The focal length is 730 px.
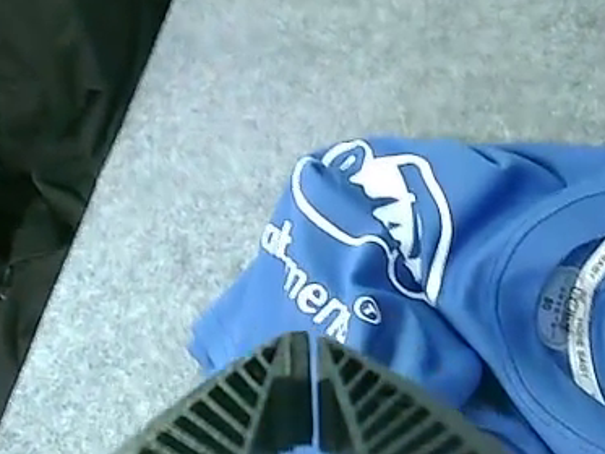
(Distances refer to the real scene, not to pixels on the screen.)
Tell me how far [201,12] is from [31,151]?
0.228 meters

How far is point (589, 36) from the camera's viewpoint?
38.0 cm

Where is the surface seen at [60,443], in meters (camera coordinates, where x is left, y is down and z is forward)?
(0.148, 0.133, 0.462)

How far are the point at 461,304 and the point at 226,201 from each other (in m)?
0.196

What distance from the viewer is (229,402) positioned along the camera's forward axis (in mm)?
115

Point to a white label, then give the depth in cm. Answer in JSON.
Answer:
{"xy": [574, 325], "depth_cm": 32.4}

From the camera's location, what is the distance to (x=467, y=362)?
31.2 cm

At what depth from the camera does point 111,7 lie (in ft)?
1.744

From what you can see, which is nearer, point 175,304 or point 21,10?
point 175,304

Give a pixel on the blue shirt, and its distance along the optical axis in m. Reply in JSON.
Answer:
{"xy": [487, 307], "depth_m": 0.318}

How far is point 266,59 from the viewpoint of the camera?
1.615 ft

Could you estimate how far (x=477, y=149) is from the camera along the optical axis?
1.150ft

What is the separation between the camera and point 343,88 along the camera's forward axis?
0.451 meters

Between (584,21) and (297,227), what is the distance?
192mm

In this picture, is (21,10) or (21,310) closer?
(21,10)

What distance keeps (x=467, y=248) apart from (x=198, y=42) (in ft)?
0.942

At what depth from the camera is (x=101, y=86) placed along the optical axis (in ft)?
1.745

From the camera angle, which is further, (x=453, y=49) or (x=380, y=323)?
(x=453, y=49)

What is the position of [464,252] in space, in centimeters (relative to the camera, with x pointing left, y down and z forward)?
(-7.4, 1.2, 33.1)
